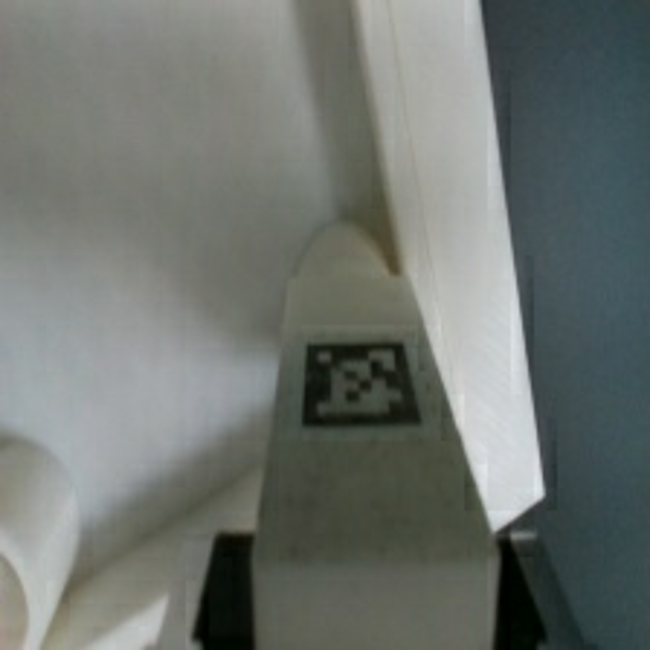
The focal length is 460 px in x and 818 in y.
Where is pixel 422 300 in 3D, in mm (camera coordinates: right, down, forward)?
(24, -3, 119)

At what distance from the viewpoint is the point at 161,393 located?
0.147 metres

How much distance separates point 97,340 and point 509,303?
0.400 ft

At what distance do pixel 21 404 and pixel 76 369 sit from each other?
2.0cm

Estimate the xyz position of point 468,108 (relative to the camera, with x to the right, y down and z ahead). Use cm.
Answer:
(3.3, -2.9, 11.0)

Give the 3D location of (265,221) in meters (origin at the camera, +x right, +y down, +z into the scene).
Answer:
(-0.019, -0.017, 0.138)

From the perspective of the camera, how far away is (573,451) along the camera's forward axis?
16.4 cm

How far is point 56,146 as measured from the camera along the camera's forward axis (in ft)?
0.432

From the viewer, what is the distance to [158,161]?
13.4 cm

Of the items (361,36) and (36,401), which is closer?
(361,36)

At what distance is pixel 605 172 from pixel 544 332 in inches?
1.32

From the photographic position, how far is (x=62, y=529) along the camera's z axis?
0.484 ft

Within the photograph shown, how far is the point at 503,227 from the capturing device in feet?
0.382

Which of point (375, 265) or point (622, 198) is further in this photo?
point (622, 198)

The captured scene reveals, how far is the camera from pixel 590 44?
0.138 meters

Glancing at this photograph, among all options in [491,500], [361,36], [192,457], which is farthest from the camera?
[192,457]

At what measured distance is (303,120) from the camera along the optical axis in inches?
5.25

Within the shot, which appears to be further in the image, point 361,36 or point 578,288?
point 578,288

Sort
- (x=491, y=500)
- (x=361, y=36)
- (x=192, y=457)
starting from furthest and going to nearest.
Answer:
(x=192, y=457) > (x=491, y=500) > (x=361, y=36)

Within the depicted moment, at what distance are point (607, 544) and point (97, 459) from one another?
183 millimetres

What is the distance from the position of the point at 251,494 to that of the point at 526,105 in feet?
0.357

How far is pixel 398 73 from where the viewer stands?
10.8 cm

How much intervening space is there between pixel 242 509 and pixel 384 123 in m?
0.079
